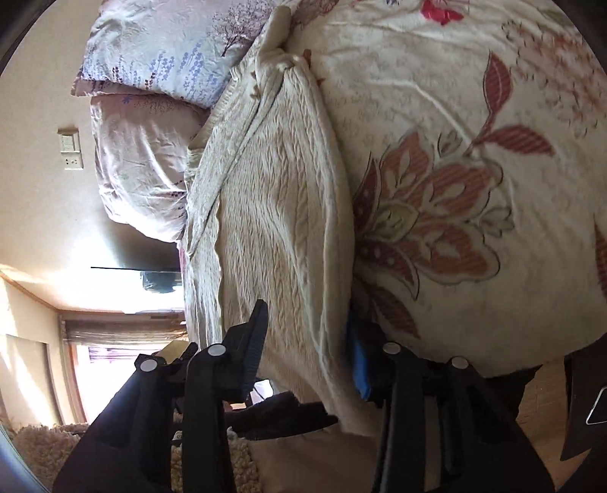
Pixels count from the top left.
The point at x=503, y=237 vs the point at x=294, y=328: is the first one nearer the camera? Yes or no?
yes
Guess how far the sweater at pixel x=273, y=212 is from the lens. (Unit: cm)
17.0 centimetres.
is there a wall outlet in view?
yes, on the wall
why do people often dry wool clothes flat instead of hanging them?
Hanging wet wool can stretch it out of shape.
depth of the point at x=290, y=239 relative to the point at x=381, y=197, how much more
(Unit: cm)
It's 4.6 centimetres deeper.
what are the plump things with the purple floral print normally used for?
resting your head on
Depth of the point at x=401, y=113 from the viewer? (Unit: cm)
The camera is 9.0 centimetres from the point at x=401, y=113.
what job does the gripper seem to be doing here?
folding a garment on a bed
